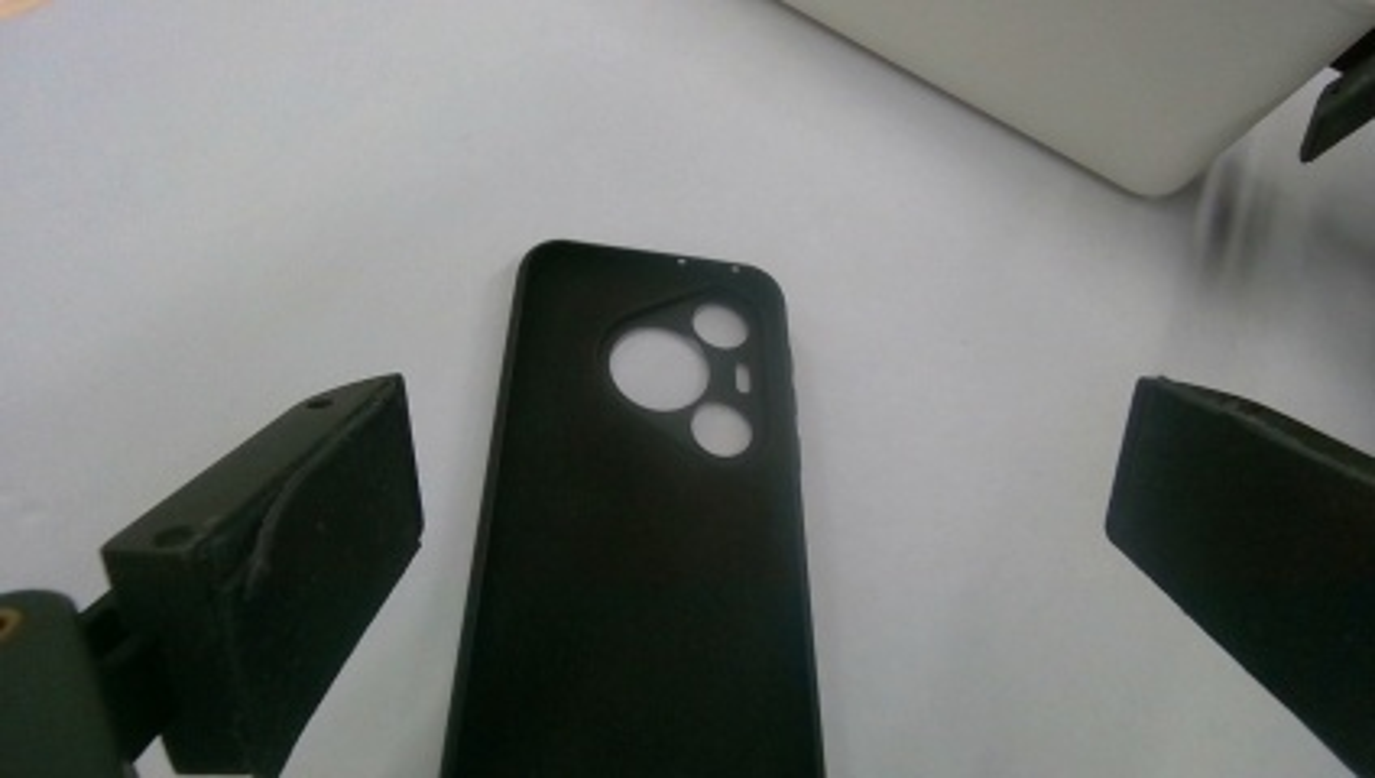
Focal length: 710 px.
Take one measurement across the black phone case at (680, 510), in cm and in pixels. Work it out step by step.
True size ~ 8.1 cm
Opposite edges: (484, 510), (799, 510)
Size in the image = 799 - 484 = 315 px
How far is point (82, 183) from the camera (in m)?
0.196
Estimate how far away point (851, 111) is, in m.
0.291
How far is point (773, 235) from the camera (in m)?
0.244
